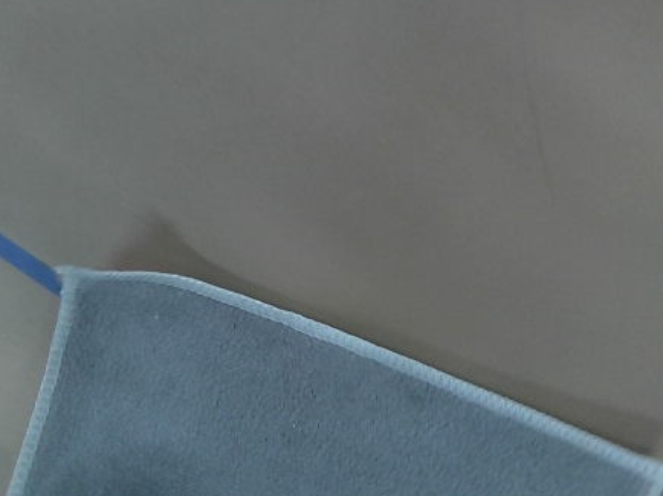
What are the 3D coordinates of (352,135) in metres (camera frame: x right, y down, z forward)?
(0.007, -0.040, 0.250)

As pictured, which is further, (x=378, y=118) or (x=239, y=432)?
(x=239, y=432)

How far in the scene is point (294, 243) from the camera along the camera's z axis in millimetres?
266

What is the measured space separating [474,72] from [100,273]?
0.533 ft

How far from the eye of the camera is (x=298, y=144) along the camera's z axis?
0.834 feet

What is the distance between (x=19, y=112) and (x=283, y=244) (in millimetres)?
118

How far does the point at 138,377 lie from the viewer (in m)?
0.281

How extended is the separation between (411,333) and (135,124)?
0.131 m

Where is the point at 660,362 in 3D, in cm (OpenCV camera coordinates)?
(11.4, 3.9, 25.2)

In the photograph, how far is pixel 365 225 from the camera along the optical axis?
258mm

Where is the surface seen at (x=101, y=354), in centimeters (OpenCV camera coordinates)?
(-9.3, 4.3, 28.2)

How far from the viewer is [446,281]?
25.9 centimetres

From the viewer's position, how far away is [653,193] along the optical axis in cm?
23.6

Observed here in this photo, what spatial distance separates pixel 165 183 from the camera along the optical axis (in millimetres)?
269

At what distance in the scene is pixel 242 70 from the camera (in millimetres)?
250

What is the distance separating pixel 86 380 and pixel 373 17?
7.14 inches

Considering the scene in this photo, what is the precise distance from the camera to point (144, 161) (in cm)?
26.8

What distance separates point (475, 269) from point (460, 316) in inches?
0.75

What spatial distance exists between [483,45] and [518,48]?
0.037 feet

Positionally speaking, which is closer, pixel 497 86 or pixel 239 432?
pixel 497 86
